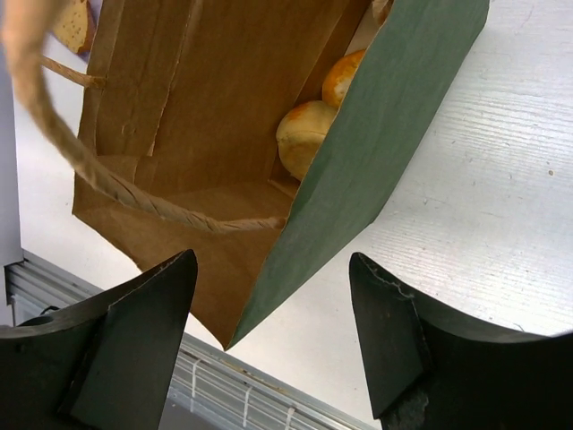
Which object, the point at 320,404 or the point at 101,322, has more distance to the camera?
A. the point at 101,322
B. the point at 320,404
B.
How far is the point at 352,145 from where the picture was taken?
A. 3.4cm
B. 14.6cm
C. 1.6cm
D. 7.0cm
B.
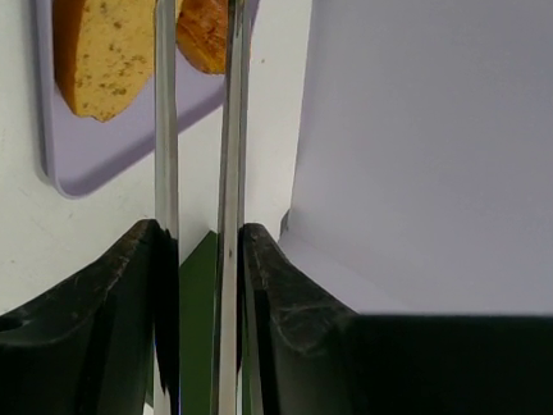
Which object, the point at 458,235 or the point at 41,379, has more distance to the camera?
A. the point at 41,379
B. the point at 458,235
B.
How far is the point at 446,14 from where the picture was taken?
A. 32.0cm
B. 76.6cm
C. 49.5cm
C.
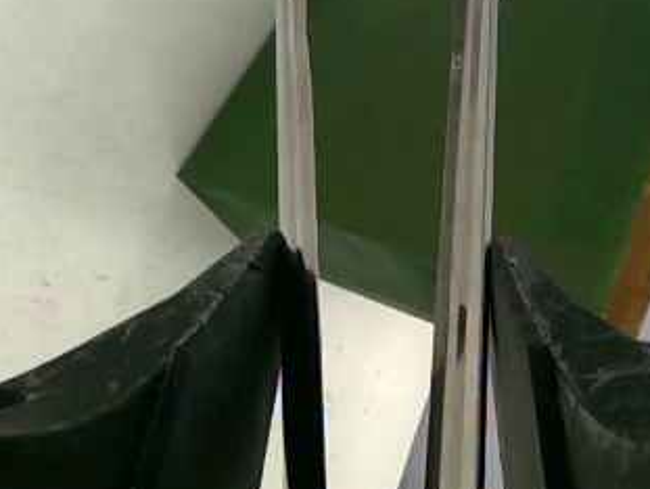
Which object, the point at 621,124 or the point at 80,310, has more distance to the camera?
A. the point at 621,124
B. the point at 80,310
B.
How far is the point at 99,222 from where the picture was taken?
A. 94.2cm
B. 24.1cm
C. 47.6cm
C.
